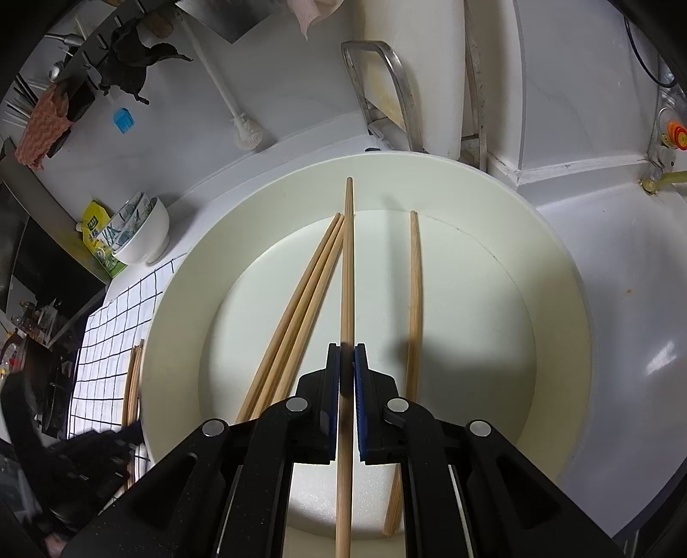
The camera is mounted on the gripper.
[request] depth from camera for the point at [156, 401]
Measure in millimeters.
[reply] 146 mm
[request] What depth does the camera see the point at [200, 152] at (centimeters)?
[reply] 35.9 cm
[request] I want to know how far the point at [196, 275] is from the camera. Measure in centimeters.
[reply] 21.0 cm
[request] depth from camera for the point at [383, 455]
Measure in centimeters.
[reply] 6.6 cm
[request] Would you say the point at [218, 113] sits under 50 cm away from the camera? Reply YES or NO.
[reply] YES
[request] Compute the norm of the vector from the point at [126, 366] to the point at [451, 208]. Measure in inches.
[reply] 17.8 in
